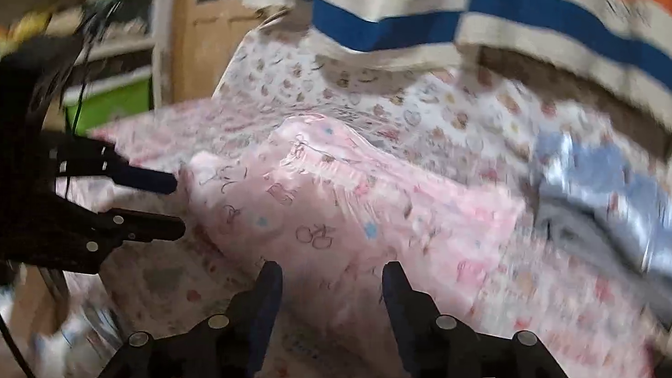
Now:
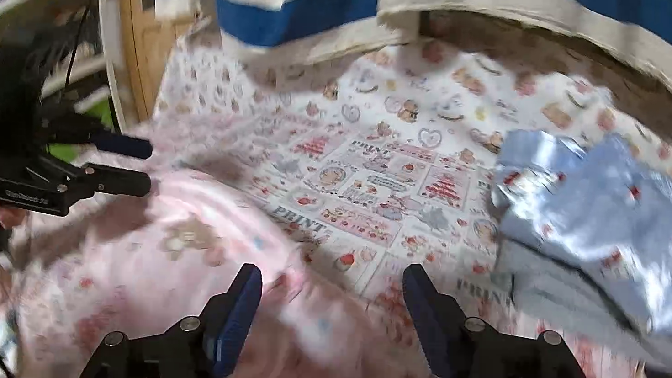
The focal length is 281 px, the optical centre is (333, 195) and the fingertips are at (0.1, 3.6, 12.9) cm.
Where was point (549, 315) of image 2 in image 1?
[576, 250]
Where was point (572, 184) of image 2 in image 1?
[585, 164]
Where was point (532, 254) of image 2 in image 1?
[561, 207]
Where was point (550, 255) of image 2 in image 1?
[574, 205]
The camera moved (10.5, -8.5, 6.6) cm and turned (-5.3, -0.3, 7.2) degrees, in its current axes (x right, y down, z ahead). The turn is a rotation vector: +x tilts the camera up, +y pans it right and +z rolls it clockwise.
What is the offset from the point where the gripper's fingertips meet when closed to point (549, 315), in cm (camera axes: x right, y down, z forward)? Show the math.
In image 1: (576, 250)
Lens distortion: too large to triangulate
Estimated depth: about 15.7 cm
Right of the camera: about 17.1 cm
Down from the camera: about 9.4 cm
Offset = (right, down, depth) - fingertips = (17.1, 9.4, 15.7) - (0.1, 3.6, 12.9) = (17.0, 5.8, 2.8) cm
Between the fingers? no
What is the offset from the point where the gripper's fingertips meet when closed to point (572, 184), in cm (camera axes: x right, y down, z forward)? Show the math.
In image 1: (585, 164)
Lens distortion: too large to triangulate
Estimated depth: about 15.7 cm
Right of the camera: about 18.4 cm
Down from the camera: about -0.8 cm
Offset = (right, down, depth) - fingertips = (18.4, -0.8, 15.7) - (0.1, 3.6, 12.9) = (18.3, -4.4, 2.8) cm
Between the fingers? no
